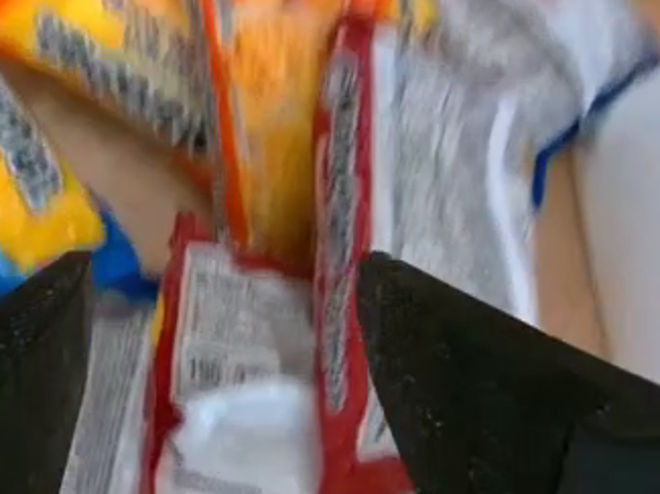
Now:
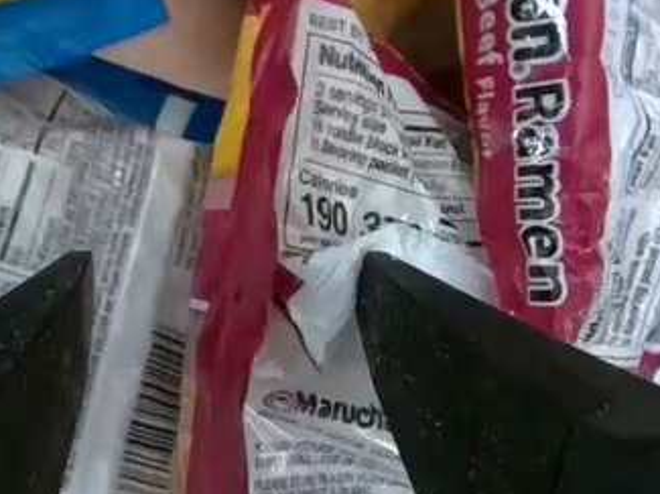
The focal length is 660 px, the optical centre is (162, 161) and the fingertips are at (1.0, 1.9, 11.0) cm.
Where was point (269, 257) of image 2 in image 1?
[167, 402]
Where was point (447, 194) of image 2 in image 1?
[292, 348]
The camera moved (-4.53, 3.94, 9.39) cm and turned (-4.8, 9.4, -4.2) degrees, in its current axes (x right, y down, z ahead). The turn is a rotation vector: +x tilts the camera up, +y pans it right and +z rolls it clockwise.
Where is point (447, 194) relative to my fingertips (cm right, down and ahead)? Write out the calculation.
In image 1: (292, 348)
Lens distortion: small
With the camera's turn undone = (292, 348) rotated by (4.8, -9.4, 4.2) degrees = (169, 292)
Disparity in x = 169 − 447 = -278 px
Pixels from centre = 169 − 162 = 7 px
Depth = (focal length × move right − pixels from centre × move ahead) / disparity = (660 × (-4.53) − 7 × 9.39) / (-278) = (-2989.8 − 65.73) / (-278) = -3055.53 / (-278) = 11.0 cm
Right of the camera = (x − centre x) × depth / focal length = (447 − 162) × 11.0 / 660 = 4.8 cm
Down from the camera = (y − centre y) × depth / focal length = (194 − 161) × 11.0 / 660 = 0.6 cm
Offset = (right, down, depth) − fingertips = (4.8, 0.6, 11.0) − (1.0, 1.9, 11.0) = (3.8, -1.3, 0.0) cm
Between the fingers? maybe
